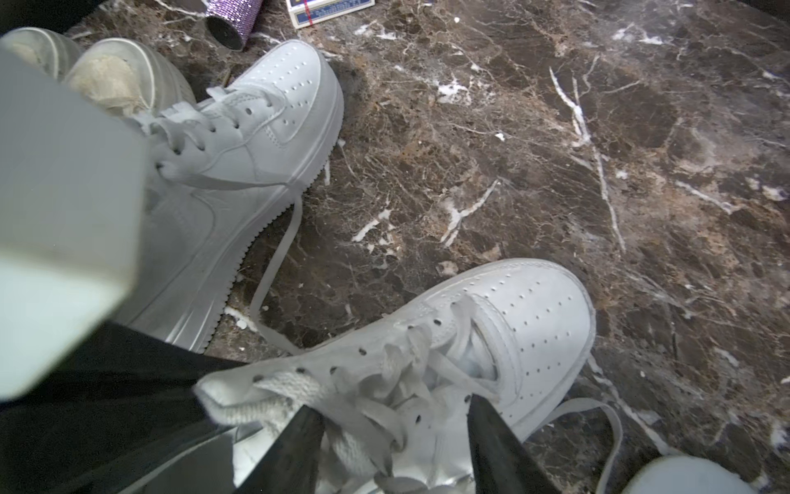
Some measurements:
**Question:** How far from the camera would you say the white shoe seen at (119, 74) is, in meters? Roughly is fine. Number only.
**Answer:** 0.22

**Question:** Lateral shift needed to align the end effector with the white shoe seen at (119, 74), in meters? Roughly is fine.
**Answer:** 0.22 left

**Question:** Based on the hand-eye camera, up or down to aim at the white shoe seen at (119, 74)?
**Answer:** up

